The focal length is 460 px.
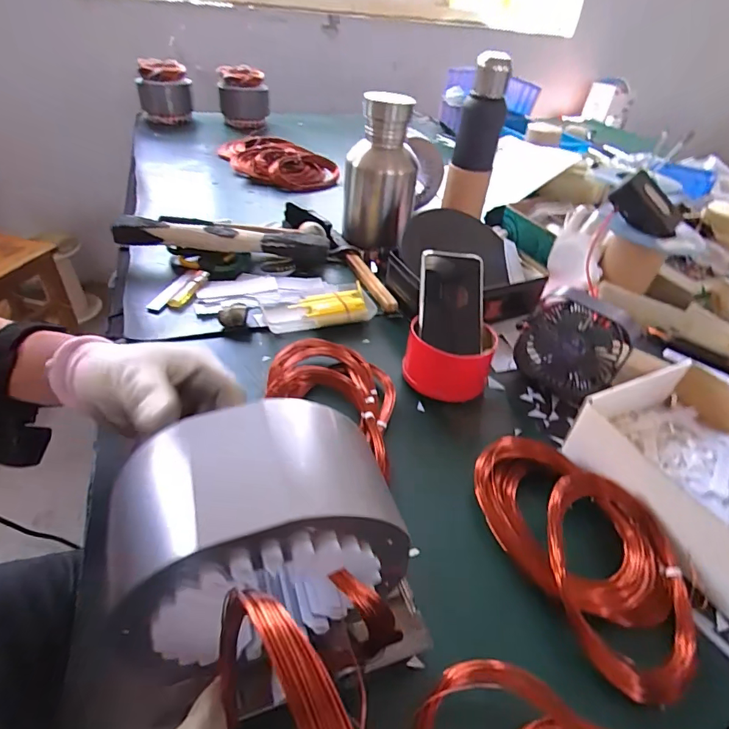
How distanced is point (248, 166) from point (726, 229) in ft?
3.206

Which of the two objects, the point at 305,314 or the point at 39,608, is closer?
the point at 39,608

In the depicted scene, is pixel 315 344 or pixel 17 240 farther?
pixel 17 240

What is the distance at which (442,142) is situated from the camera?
1445 millimetres

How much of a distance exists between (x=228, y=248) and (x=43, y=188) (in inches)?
54.45

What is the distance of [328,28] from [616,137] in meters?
1.171

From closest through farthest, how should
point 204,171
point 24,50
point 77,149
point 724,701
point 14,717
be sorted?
1. point 724,701
2. point 14,717
3. point 204,171
4. point 24,50
5. point 77,149

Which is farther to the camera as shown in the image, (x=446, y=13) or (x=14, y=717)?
(x=446, y=13)

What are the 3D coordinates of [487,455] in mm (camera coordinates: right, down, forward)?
(123, 91, 457)

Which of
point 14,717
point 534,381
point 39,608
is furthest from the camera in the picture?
point 534,381

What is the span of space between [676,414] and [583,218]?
37.0 cm

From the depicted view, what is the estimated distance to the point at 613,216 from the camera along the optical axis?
66.5 cm

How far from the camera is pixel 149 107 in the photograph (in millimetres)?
1366

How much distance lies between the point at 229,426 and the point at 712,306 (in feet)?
2.546

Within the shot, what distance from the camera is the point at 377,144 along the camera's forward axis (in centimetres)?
72.5

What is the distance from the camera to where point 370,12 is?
1709 millimetres

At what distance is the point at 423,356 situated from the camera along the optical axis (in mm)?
522

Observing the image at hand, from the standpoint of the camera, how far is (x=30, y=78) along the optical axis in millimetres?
1396

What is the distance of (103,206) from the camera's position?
1.657 metres

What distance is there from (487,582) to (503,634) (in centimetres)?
3.9

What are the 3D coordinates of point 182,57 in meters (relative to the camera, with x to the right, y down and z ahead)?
(-0.579, -0.977, 1.453)

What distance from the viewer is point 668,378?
0.499 meters

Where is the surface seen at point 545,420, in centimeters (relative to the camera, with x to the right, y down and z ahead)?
(21.6, 6.7, 54.5)
